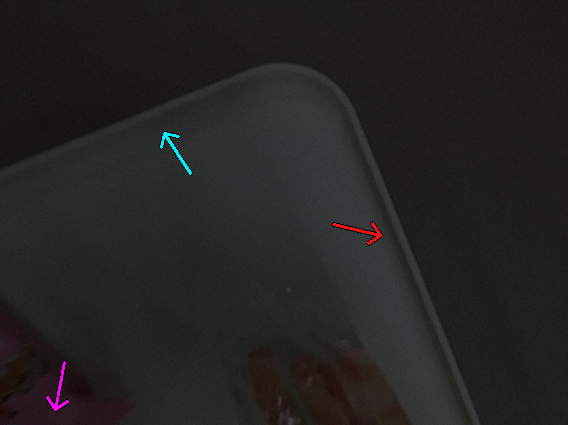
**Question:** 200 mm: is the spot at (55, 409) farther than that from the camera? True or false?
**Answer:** True.

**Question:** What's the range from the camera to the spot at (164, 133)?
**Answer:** 293 mm.

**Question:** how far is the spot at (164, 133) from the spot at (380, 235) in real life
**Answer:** 106 mm.

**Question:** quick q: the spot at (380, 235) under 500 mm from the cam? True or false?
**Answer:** True.

